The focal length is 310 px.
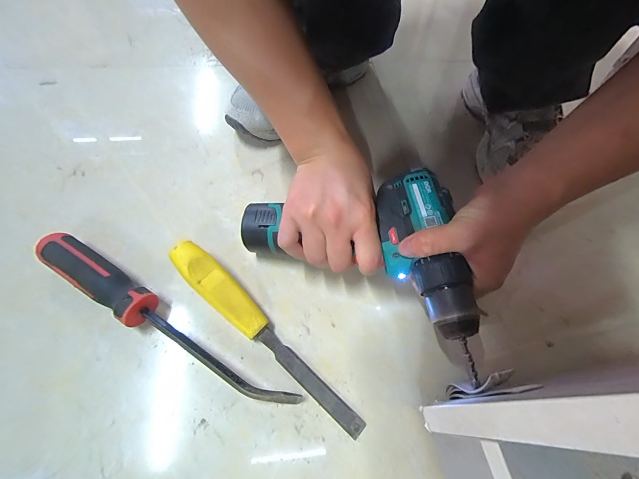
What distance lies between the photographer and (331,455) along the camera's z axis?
252 mm

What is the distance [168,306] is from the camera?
0.996 ft

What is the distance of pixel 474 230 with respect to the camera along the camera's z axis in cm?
24.1

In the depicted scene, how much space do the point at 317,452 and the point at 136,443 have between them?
0.479 feet

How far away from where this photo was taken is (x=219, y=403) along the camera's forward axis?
0.872ft

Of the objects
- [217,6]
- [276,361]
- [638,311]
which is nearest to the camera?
[217,6]

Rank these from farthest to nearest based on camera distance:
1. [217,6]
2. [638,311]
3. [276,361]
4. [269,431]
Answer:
1. [638,311]
2. [276,361]
3. [269,431]
4. [217,6]

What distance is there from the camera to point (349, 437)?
0.849 feet

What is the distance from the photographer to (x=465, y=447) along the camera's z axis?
20.2 cm

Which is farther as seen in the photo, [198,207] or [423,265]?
[198,207]

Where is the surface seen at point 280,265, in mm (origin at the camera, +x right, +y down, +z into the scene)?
(-41, 28, 331)

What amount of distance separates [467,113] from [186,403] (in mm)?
521

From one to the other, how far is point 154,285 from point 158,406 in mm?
112

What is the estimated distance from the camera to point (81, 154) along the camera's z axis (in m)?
0.388

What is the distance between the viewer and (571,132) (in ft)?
0.763

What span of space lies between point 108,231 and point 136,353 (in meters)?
0.145

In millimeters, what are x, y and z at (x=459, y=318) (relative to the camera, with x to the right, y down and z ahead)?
(111, 62, 245)

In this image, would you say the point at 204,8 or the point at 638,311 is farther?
the point at 638,311

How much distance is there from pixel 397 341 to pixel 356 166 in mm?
171

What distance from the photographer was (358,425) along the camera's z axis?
10.26 inches

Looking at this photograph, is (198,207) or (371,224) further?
(198,207)

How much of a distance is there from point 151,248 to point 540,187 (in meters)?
0.367

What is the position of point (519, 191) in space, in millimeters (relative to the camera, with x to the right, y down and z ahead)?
(153, -37, 236)
